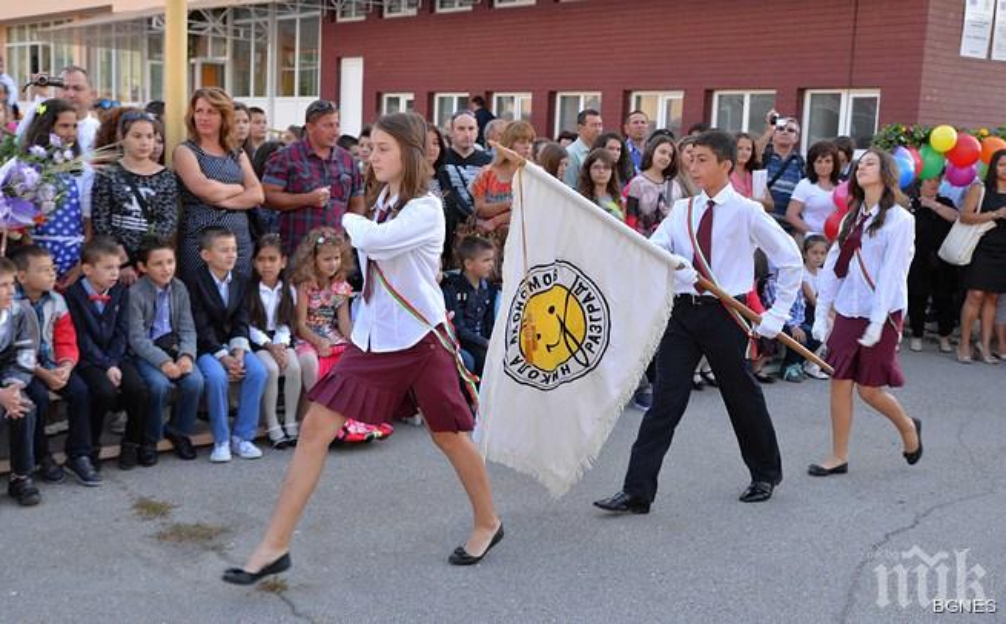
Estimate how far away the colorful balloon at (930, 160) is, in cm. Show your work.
Opposite edges: (929, 145), (929, 178)
Physical size ≈ 33.3 cm
Size in the image = 178 - 145 = 33 px
Focal length ≈ 1030 px
Depth = focal length * physical size / size in the image = 1030 * 33.3 / 33 = 1039.4 cm
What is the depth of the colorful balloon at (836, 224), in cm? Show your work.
Opposite edges: (839, 209), (827, 240)
Physical size ≈ 29.5 cm
Size in the image = sqrt((839 - 827)^2 + (240 - 209)^2) = 33 px
Depth = focal length * physical size / size in the image = 1030 * 29.5 / 33 = 920.8 cm
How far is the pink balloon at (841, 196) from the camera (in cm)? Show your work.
Opposite edges: (843, 181), (840, 211)
Physical size ≈ 27.1 cm
Size in the image = sqrt((843 - 840)^2 + (211 - 181)^2) = 30 px
Depth = focal length * physical size / size in the image = 1030 * 27.1 / 30 = 930.4 cm
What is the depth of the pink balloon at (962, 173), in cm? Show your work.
Opposite edges: (944, 174), (976, 174)
Physical size ≈ 32.9 cm
Size in the image = 976 - 944 = 32 px
Depth = focal length * physical size / size in the image = 1030 * 32.9 / 32 = 1059.0 cm
